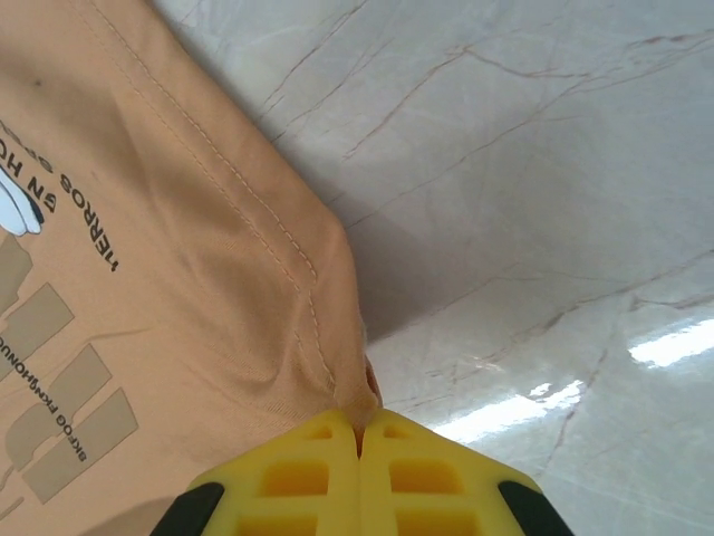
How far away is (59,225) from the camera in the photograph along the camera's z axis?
157 millimetres

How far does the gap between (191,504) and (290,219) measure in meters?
0.080

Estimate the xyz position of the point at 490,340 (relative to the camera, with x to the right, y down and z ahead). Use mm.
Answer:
(36, 18, 114)

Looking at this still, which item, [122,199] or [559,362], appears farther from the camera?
[122,199]

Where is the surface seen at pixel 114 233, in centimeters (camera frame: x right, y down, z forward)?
(-8.1, -1.2, 14.8)

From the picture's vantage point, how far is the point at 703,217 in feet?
0.302

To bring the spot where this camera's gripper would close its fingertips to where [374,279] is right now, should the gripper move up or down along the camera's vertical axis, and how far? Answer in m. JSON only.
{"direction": "up", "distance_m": 0.032}

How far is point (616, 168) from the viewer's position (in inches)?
3.75

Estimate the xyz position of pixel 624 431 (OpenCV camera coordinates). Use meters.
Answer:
(0.068, 0.040, 0.108)

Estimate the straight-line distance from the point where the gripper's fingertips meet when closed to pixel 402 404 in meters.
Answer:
0.038

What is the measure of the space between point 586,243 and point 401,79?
5.9 cm

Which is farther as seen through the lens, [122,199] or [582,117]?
[122,199]

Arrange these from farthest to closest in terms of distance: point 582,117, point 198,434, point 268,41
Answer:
point 198,434 > point 268,41 > point 582,117

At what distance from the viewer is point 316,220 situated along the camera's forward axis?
4.80 inches

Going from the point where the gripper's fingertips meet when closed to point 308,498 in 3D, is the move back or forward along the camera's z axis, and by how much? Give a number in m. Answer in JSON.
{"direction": "back", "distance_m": 0.033}

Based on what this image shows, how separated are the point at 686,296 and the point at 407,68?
0.270 feet

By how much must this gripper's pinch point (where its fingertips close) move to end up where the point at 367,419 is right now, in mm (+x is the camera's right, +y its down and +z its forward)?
(2, -6, -8)

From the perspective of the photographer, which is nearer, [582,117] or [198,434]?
[582,117]

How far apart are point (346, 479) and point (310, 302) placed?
69 millimetres

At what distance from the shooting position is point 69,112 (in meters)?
0.140

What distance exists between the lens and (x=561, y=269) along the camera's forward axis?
10.4 cm

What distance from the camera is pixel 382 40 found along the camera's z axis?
0.106 meters

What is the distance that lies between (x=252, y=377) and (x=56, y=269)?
90 millimetres

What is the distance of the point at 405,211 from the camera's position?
0.114 meters

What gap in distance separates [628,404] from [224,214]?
0.389 feet

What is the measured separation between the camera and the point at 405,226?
115 mm

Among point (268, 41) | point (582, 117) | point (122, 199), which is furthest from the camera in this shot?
point (122, 199)
